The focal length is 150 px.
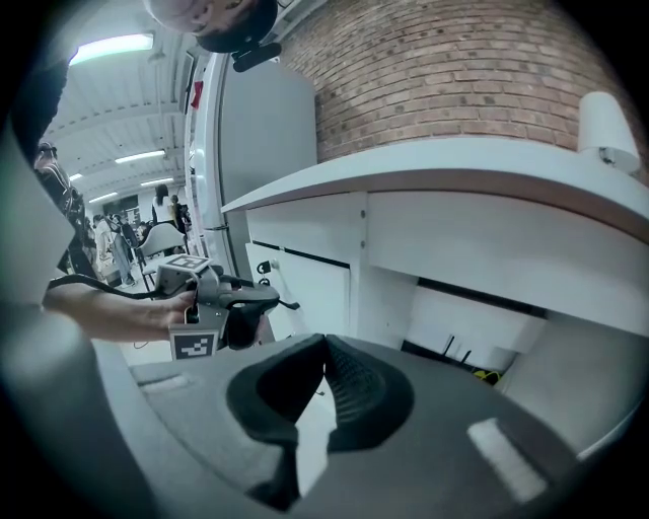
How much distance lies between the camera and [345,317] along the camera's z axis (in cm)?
19.7

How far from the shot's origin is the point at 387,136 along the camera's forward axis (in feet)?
1.729

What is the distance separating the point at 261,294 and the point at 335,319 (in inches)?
4.95

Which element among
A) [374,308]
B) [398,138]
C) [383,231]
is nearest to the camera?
[383,231]

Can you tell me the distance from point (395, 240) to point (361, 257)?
0.136ft

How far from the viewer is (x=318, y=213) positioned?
0.185 meters

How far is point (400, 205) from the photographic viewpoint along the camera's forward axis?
0.402 ft

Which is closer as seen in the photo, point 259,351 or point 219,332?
point 259,351

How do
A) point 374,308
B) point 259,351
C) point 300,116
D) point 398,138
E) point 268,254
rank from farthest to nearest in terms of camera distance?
point 300,116 > point 398,138 > point 268,254 > point 374,308 > point 259,351

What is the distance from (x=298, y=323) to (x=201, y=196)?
68.9 cm

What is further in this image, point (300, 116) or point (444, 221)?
point (300, 116)

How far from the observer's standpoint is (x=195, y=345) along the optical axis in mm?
123

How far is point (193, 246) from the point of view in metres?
1.540

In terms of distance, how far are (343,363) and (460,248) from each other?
0.393ft

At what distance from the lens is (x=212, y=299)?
6.61 inches

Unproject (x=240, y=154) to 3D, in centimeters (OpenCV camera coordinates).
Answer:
(-30.9, -38.8, 46.6)

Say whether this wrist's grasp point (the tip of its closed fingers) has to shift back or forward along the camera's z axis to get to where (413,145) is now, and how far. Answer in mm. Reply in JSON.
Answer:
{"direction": "back", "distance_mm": 56}

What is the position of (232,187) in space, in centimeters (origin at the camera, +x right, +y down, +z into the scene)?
(-33.0, -26.1, 47.9)

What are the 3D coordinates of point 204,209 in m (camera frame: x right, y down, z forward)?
(-0.504, -0.210, 0.535)

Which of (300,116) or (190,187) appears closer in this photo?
(300,116)

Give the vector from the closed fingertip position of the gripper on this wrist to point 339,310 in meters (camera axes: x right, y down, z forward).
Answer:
(0.027, 0.016, 0.093)

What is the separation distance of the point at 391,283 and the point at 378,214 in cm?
16.3

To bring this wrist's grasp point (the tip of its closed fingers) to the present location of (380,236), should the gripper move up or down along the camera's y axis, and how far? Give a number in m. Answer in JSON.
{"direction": "up", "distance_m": 0.075}

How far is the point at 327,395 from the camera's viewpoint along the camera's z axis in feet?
1.294

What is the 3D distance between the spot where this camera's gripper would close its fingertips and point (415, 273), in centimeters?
10.3

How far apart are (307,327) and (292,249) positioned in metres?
0.146

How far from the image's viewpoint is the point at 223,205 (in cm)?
47.2
